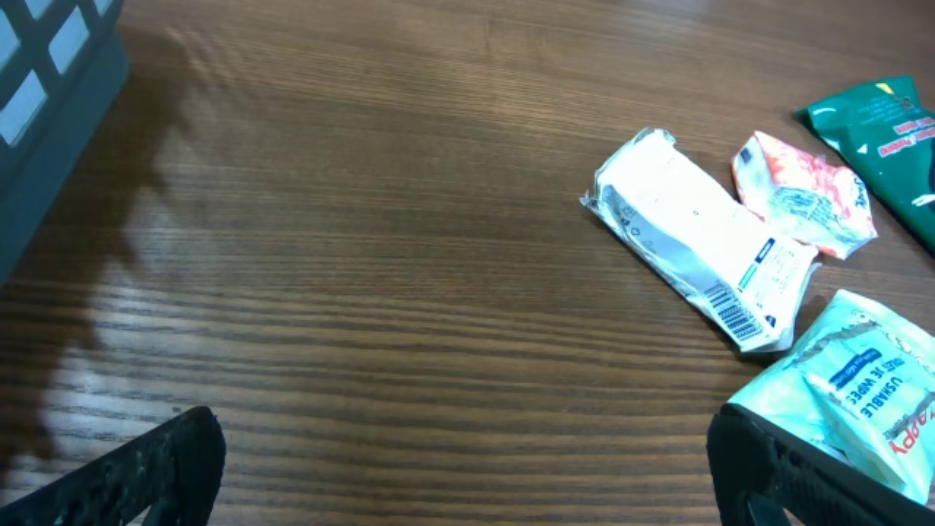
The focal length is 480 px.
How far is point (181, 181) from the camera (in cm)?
21.9
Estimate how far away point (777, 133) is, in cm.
34.3
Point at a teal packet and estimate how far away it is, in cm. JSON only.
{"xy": [871, 122], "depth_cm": 33.8}
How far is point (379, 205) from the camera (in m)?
0.237
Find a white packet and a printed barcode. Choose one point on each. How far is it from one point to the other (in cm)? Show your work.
White packet: at (738, 269), depth ≈ 23.5 cm
Printed barcode: at (738, 320), depth ≈ 23.1 cm
Difference in the image plane ≈ 2.5 cm
Depth difference = 23.5 − 23.1 = 0.4 cm
Total distance = √(difference in the image plane² + depth difference²) = √(2.5² + 0.4²) = 2.5 cm
